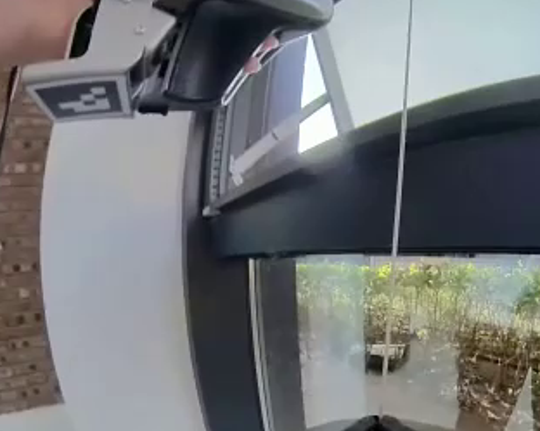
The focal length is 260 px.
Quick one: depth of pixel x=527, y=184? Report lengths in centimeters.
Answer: Looks like 9.6 cm.
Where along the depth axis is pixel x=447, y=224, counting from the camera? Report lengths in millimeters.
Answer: Looks like 136 mm.
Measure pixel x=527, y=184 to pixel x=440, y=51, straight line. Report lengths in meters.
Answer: Somewhere around 0.474 m.
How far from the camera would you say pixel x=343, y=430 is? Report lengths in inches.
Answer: Pixel x=343, y=430 sits about 3.0 in away.
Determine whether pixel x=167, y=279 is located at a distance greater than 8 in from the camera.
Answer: yes
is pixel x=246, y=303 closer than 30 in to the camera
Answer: yes
